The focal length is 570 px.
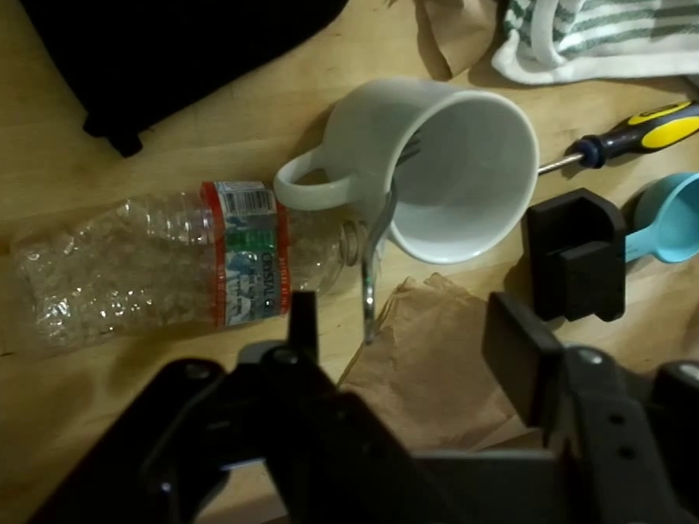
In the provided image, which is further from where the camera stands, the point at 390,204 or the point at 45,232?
the point at 45,232

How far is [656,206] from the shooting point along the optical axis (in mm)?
436

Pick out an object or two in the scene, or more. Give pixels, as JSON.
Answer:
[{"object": "fork", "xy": [368, 285]}]

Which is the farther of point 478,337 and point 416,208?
point 478,337

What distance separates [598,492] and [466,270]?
0.346 metres

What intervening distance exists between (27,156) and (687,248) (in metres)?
0.468

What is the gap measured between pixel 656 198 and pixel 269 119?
0.298m

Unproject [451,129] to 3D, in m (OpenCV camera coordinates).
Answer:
(0.054, -0.071, 0.312)

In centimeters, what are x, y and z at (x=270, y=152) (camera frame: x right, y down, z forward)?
(-4.5, -6.2, 32.1)

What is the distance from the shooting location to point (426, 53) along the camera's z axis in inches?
13.33

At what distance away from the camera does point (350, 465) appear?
85mm

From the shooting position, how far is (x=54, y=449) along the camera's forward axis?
1.108 ft

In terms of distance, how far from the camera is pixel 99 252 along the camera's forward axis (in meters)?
0.264

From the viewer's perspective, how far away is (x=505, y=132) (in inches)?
10.96

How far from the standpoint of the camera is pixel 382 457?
8.6cm

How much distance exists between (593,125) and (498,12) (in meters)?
0.122

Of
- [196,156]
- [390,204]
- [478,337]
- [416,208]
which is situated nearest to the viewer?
[390,204]

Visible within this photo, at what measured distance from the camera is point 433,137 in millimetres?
331
